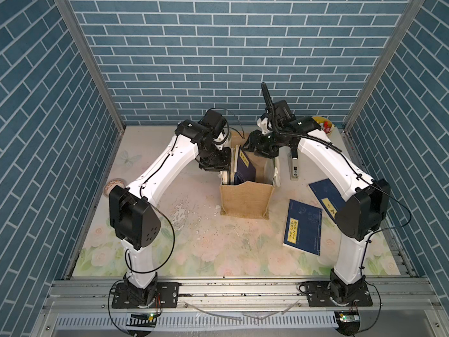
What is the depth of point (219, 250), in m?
0.849
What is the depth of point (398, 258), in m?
0.847
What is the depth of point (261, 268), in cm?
81.0
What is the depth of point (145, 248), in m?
0.514
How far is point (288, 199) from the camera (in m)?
0.966
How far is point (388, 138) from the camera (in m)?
0.971
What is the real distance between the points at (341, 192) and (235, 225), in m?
0.476
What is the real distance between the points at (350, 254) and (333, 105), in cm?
79.1
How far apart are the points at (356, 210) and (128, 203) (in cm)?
48.8
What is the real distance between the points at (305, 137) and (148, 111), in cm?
87.6
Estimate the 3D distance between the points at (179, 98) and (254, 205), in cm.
61.4
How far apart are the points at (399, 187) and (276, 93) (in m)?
0.625
